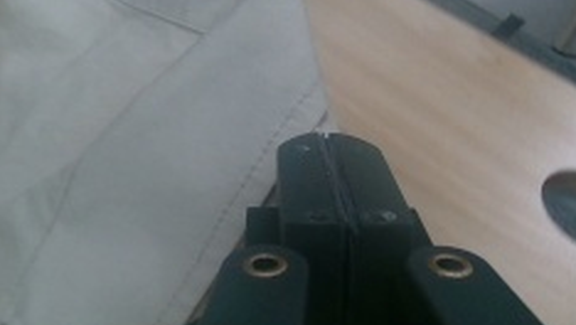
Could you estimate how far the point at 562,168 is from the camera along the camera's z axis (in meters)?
0.276

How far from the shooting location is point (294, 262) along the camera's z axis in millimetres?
71

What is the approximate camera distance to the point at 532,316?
0.202 feet

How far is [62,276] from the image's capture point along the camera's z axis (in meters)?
0.189

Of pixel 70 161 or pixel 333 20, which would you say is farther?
pixel 333 20

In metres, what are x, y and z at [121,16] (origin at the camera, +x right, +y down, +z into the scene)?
(-0.090, -0.079, 0.285)

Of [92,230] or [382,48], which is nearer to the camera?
[92,230]

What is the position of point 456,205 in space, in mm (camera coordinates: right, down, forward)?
(79, 20, 252)

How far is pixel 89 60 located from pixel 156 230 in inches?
4.84

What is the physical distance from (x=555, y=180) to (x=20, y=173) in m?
0.252

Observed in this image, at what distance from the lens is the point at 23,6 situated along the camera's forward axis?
0.272 m

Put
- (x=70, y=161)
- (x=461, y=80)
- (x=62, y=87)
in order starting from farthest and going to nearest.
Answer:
(x=461, y=80), (x=62, y=87), (x=70, y=161)

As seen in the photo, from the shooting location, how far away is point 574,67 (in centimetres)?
141.1

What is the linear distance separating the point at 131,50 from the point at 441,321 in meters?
0.244

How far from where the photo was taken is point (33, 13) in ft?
0.892

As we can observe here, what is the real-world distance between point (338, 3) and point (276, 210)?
0.276m

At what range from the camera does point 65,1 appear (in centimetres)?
28.1
